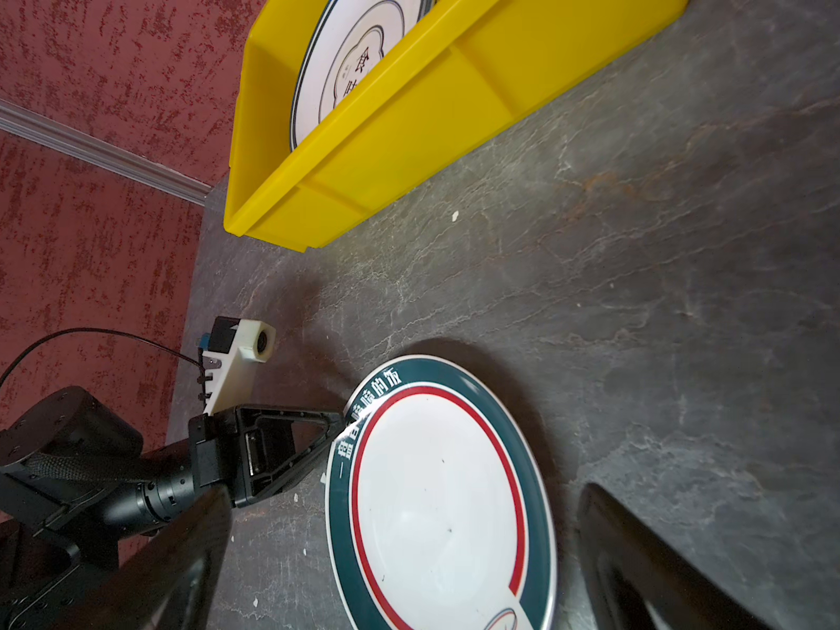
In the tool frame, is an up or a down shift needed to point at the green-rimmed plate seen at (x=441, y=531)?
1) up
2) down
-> 2
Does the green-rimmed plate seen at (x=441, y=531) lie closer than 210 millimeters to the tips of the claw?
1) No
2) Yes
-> 2
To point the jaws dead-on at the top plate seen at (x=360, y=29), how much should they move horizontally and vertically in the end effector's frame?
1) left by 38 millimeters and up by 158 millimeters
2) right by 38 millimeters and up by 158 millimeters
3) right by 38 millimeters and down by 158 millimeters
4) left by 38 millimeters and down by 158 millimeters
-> 1
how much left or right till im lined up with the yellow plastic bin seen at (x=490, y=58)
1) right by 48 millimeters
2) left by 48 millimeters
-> 1
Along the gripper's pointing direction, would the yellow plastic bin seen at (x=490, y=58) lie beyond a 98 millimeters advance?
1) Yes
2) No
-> 1
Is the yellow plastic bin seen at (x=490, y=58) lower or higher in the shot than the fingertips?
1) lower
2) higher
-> 2
